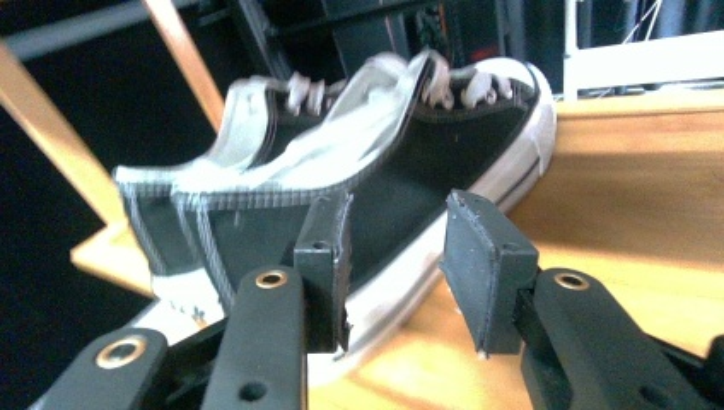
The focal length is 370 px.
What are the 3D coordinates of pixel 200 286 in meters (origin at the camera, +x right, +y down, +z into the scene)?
(-0.071, 0.036, 0.163)

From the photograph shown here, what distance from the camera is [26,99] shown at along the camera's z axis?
0.262 metres

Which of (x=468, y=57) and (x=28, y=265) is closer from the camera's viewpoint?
(x=28, y=265)

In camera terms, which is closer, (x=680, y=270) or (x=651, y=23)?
(x=680, y=270)

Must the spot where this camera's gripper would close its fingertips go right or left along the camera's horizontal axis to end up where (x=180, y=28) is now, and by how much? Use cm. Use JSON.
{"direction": "left", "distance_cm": 18.0}

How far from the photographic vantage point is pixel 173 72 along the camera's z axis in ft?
1.533

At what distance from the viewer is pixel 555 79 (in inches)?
61.61

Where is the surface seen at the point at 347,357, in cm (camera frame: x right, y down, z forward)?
(-0.5, 6.0, 14.5)

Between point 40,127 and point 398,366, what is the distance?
30.3 centimetres

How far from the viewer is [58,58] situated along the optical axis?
38.8cm

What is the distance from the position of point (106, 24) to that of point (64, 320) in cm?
82.3

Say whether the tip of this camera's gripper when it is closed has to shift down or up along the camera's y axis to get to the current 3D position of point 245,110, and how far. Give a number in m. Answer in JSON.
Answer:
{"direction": "up", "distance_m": 0.064}

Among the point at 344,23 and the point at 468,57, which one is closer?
the point at 344,23

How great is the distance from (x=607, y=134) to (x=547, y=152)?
0.154ft

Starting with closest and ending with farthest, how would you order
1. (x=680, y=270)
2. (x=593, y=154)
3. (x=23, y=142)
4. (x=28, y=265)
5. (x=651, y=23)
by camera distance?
(x=680, y=270) → (x=593, y=154) → (x=23, y=142) → (x=28, y=265) → (x=651, y=23)

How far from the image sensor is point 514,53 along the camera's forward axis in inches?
61.22

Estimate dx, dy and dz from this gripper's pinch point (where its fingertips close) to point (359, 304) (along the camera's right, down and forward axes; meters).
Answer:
(-0.010, 0.034, 0.038)

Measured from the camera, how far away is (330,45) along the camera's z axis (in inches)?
58.01

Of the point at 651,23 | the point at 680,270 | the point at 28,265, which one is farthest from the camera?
the point at 651,23

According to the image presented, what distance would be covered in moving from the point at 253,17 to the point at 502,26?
0.978 metres

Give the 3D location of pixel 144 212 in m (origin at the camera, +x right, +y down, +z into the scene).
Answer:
(-0.091, 0.003, 0.155)

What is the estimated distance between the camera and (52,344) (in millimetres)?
912

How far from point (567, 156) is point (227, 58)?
4.903 feet

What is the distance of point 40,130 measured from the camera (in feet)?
0.880

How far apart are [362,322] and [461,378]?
42 mm

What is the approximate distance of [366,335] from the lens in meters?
0.148

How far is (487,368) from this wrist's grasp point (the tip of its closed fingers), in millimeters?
62
